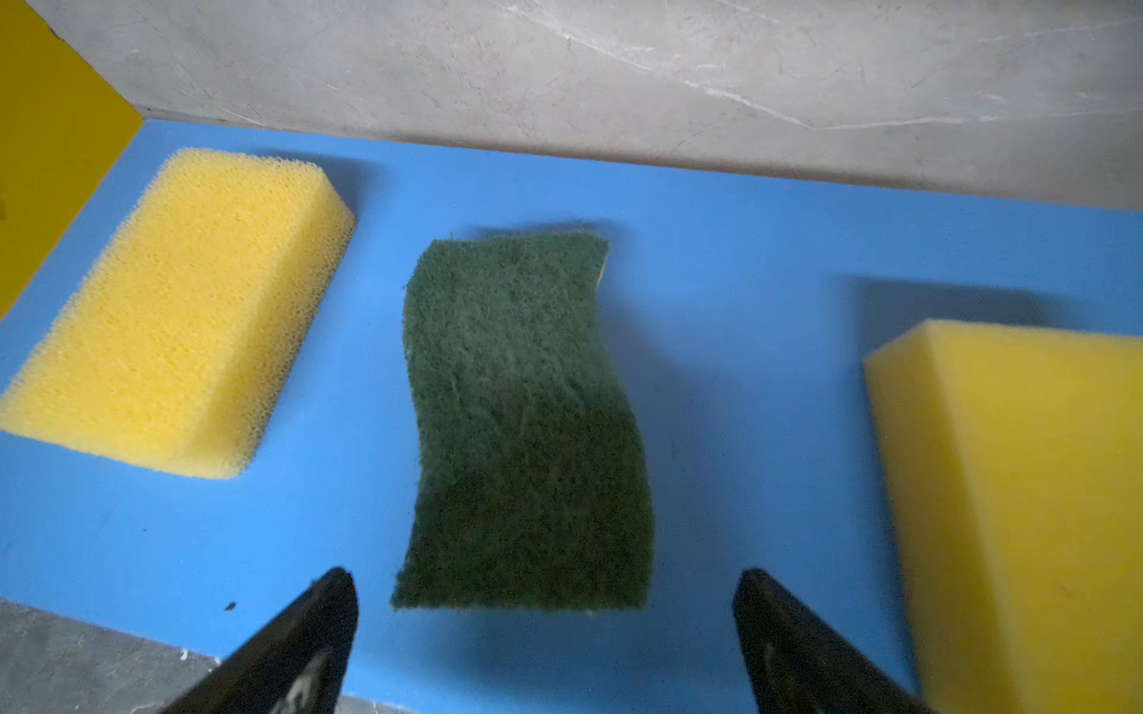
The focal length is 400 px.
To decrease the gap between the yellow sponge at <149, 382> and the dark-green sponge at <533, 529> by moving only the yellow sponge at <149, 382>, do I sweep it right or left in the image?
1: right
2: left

1

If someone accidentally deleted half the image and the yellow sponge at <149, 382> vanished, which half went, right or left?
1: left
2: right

1

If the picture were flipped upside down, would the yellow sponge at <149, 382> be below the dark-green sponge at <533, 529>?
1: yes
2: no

1

